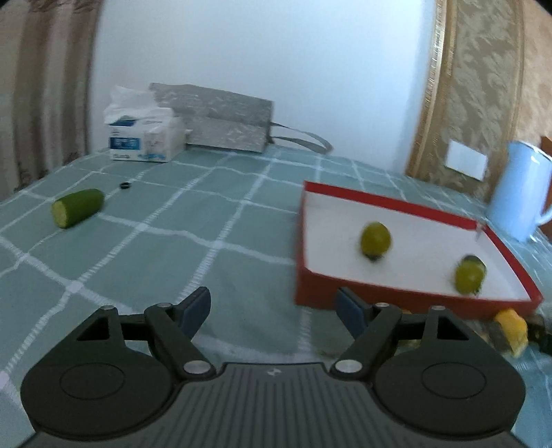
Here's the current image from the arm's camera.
- Which is nearer to us in this shot, the red tray at (x=407, y=296) or point (x=397, y=83)? Reply in plain English.
- In the depth comparison of the red tray at (x=407, y=296) and point (x=397, y=83), the closer one is the red tray at (x=407, y=296).
- Which of point (x=273, y=66) and point (x=470, y=352) is at the front, depth-wise? Reply in plain English.
- Point (x=273, y=66) and point (x=470, y=352) differ in depth, and the closer of them is point (x=470, y=352).
- I'm trying to figure out if point (x=228, y=352) or point (x=487, y=297) is closer to the camera. Which? Reply in plain English.
- The nearer to the camera, of point (x=228, y=352) and point (x=487, y=297), is point (x=228, y=352).
- camera distance: point (x=200, y=263) less than point (x=323, y=46)?
- yes
